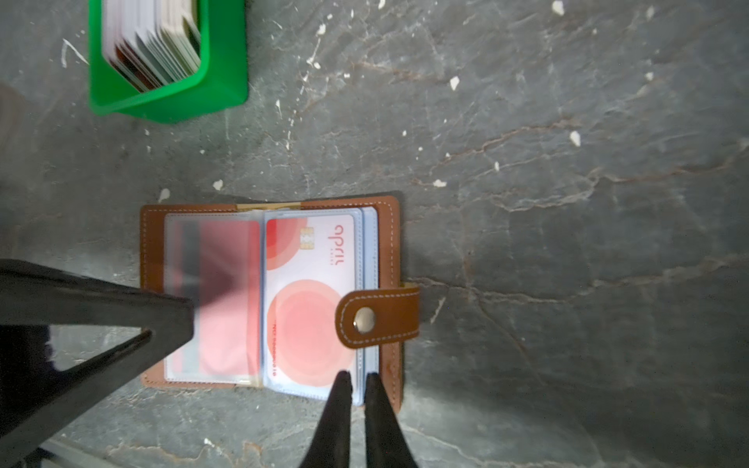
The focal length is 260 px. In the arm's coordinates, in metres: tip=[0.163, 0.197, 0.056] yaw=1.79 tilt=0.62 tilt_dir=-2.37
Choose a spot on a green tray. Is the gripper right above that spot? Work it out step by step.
Green tray: pixel (219, 81)
Where the gripper would land: (383, 345)
Offset right in the image ~ -0.087 m
Offset up in the image ~ 0.133 m
Image right, in the arm's axes = (cos(yaw), sin(yaw)) = (cos(1.79), sin(1.79)) = (-0.217, 0.976)
Image up, in the arm's axes = (-sin(yaw), cos(yaw)) = (-0.976, -0.217)
Move = offset right * image right + offset up * image up = -0.087 * (-0.217, 0.976) + 0.133 * (-0.976, -0.217) = (-0.111, -0.114) m
Goal = tip + move = (0.163, 0.197) + (-0.111, -0.114) = (0.052, 0.083) m
Distance to move = sqrt((-0.111)**2 + (-0.114)**2) = 0.159 m
Lined up (within 0.02 m)? 0.159 >= 0.02, so no
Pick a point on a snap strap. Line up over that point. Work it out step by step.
Snap strap: pixel (389, 316)
Where the gripper would land: (383, 345)
Offset right in the image ~ 0.007 m
Offset up in the image ~ 0.019 m
Image right, in the arm's axes = (cos(yaw), sin(yaw)) = (cos(1.79), sin(1.79)) = (-0.217, 0.976)
Image up, in the arm's axes = (-sin(yaw), cos(yaw)) = (-0.976, -0.217)
Move = offset right * image right + offset up * image up = 0.007 * (-0.217, 0.976) + 0.019 * (-0.976, -0.217) = (-0.020, 0.003) m
Goal = tip + move = (0.163, 0.197) + (-0.020, 0.003) = (0.143, 0.200) m
Distance to move = sqrt((-0.020)**2 + 0.003**2) = 0.02022 m
Lined up to begin with (within 0.02 m)? 0.02022 >= 0.02, so no
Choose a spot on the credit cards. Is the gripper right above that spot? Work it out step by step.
Credit cards: pixel (158, 44)
Where the gripper would land: (383, 345)
Offset right in the image ~ -0.104 m
Offset up in the image ~ 0.142 m
Image right, in the arm's axes = (cos(yaw), sin(yaw)) = (cos(1.79), sin(1.79)) = (-0.217, 0.976)
Image up, in the arm's axes = (-sin(yaw), cos(yaw)) = (-0.976, -0.217)
Move = offset right * image right + offset up * image up = -0.104 * (-0.217, 0.976) + 0.142 * (-0.976, -0.217) = (-0.116, -0.132) m
Goal = tip + move = (0.163, 0.197) + (-0.116, -0.132) = (0.047, 0.065) m
Distance to move = sqrt((-0.116)**2 + (-0.132)**2) = 0.176 m
Lined up (within 0.02 m)? 0.176 >= 0.02, so no
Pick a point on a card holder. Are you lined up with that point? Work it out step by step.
Card holder: pixel (150, 243)
Where the gripper would land: (383, 345)
Offset right in the image ~ -0.140 m
Offset up in the image ~ 0.049 m
Image right, in the arm's axes = (cos(yaw), sin(yaw)) = (cos(1.79), sin(1.79)) = (-0.217, 0.976)
Image up, in the arm's axes = (-sin(yaw), cos(yaw)) = (-0.976, -0.217)
Move = offset right * image right + offset up * image up = -0.140 * (-0.217, 0.976) + 0.049 * (-0.976, -0.217) = (-0.017, -0.147) m
Goal = tip + move = (0.163, 0.197) + (-0.017, -0.147) = (0.146, 0.050) m
Distance to move = sqrt((-0.017)**2 + (-0.147)**2) = 0.148 m
Lined up (within 0.02 m)? 0.148 >= 0.02, so no
